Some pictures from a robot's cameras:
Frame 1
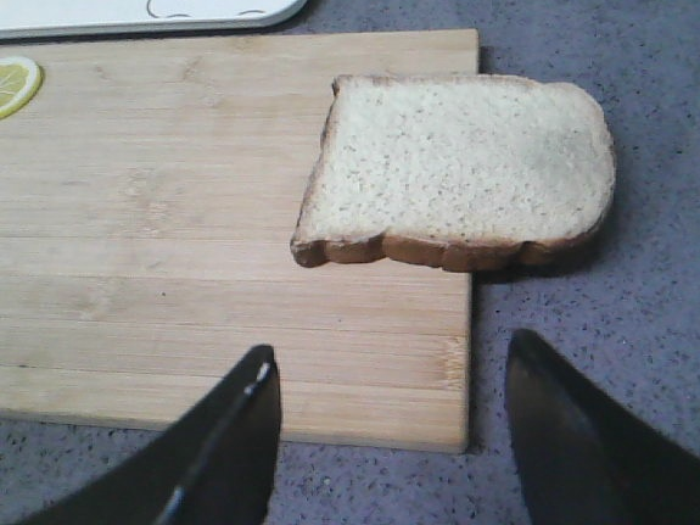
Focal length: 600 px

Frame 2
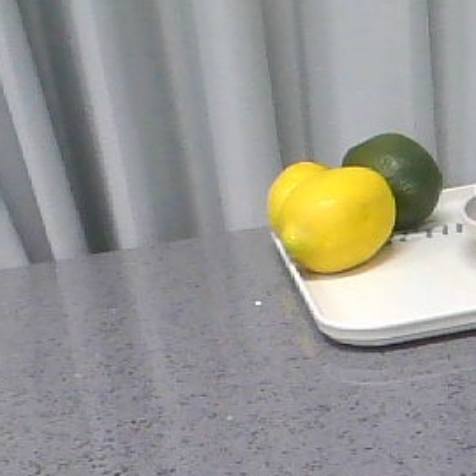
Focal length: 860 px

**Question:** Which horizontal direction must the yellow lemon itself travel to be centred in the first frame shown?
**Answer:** right

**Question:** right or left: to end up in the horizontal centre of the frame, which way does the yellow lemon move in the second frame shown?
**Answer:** left

